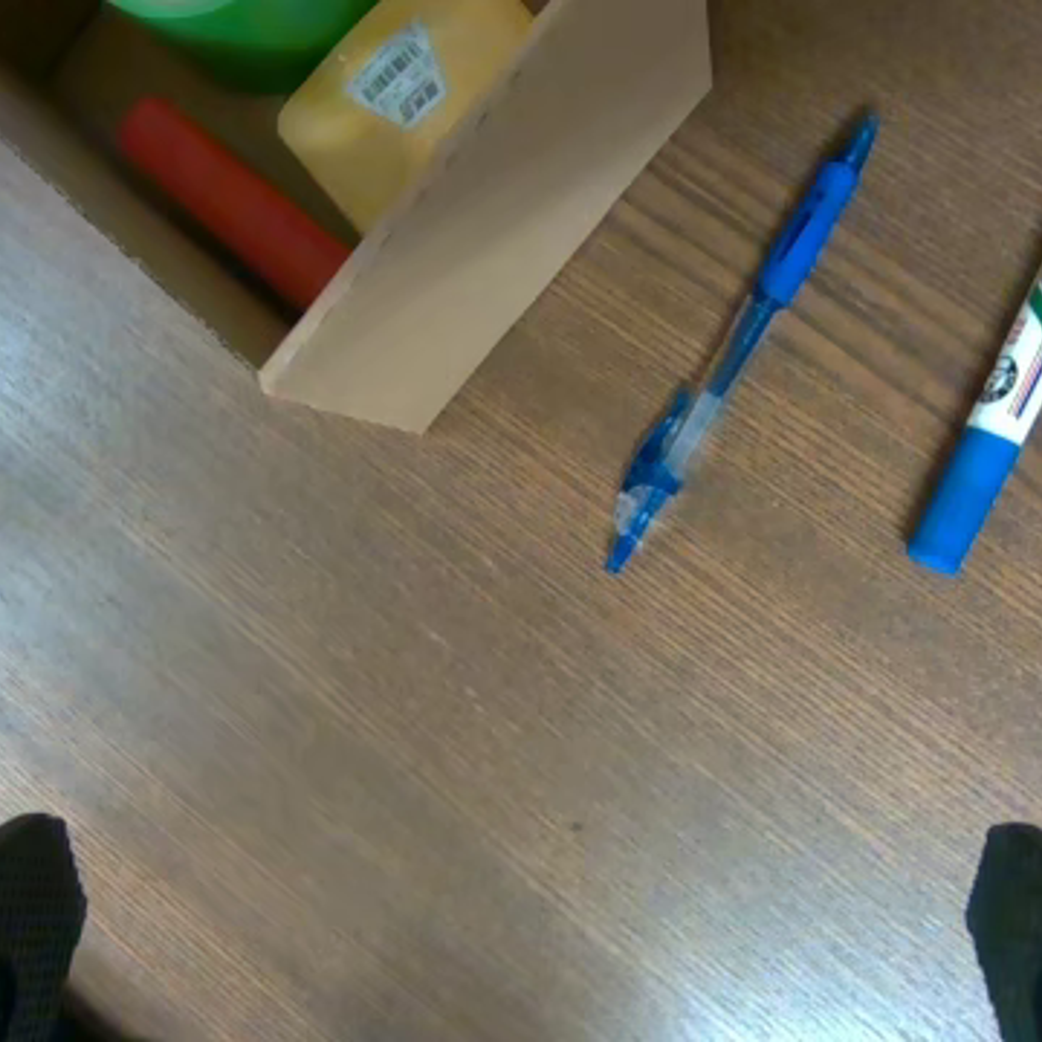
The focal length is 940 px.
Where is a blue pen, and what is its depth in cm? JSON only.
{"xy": [664, 461], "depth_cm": 27.0}
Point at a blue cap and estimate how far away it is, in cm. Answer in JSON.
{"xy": [985, 458], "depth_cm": 24.5}
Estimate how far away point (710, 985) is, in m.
0.274
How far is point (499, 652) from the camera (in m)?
0.288
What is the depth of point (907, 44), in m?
0.261
